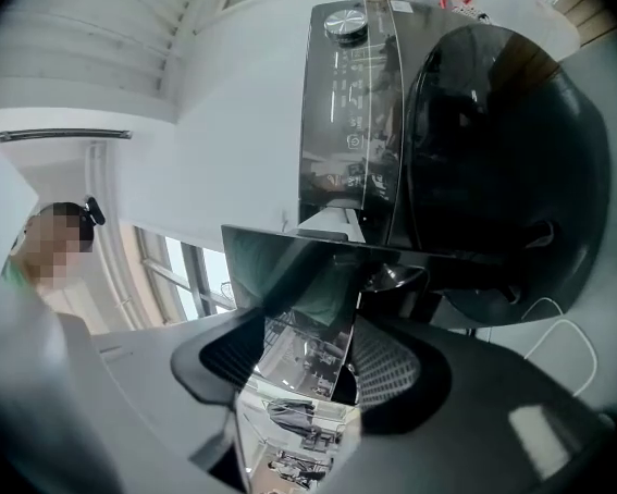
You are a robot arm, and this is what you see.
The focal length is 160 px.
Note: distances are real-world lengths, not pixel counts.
1. How far does the spot at (371,222) sit from the spot at (244,221)? No need to be exact. Answer in a sentence.
Taking depth into account, the spot at (244,221) and the spot at (371,222) are 1103 mm apart.
2. How far does the spot at (187,279) sit from the spot at (223,200)? No need to be exact. Answer in a sentence.
Taking depth into account, the spot at (223,200) and the spot at (187,279) are 1433 mm apart.
3. How far does the spot at (170,212) sit from the spot at (318,214)? No need to be exact. Answer in a sentence.
Taking depth into account, the spot at (318,214) and the spot at (170,212) are 1814 mm apart.
4. Check whether the spot at (170,212) lies at a greater depth than the spot at (177,145).
yes
5. Which is at less depth: the spot at (223,200) or the spot at (187,279)? Answer in a sentence.
Looking at the spot at (223,200) and the spot at (187,279), the camera sits closer to the spot at (223,200).
6. When you look at this picture and think about how far things are from the camera, which would you say is nearer, the spot at (318,214) or the spot at (244,221)? Answer in a sentence.
Of the spot at (244,221) and the spot at (318,214), the one nearer the lens is the spot at (318,214).
7. Estimate the camera's range to the spot at (371,222). No need to be exact. Answer in a sentence.
The spot at (371,222) lies at roughly 203 mm from the camera.
